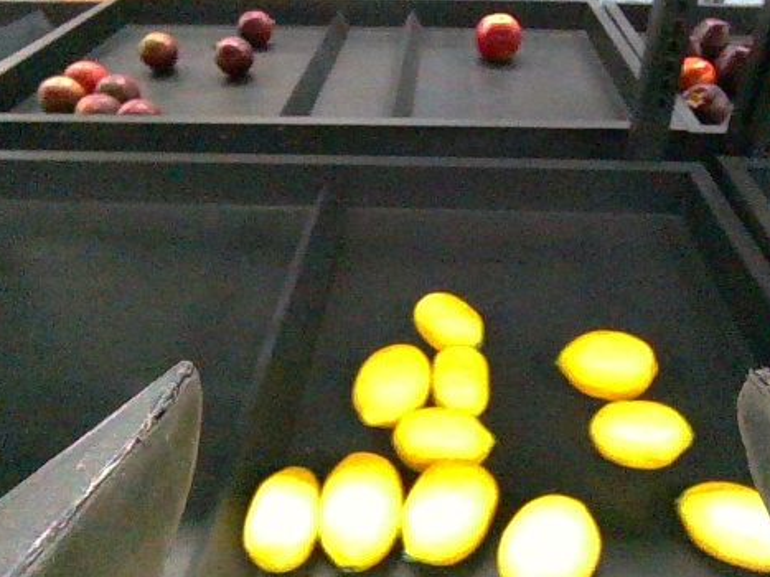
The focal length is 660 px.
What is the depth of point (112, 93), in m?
1.174
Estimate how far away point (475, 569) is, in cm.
50.6
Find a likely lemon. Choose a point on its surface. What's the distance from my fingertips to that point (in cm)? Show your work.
Where the fingertips would meet: at (467, 391), depth ~ 10.0 cm
Likely lemon: at (640, 434), depth ~ 57.4 cm
Ahead = object depth - fingertip depth = 57.4 - 10.0 = 47.4 cm
Right of the fingertips ~ 18.9 cm
Down from the fingertips ~ 14.5 cm
Straight-line distance = sqrt(ahead**2 + right**2 + down**2) = sqrt(47.4**2 + 18.9**2 + 14.5**2) = 53.0 cm
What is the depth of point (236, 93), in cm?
128.9
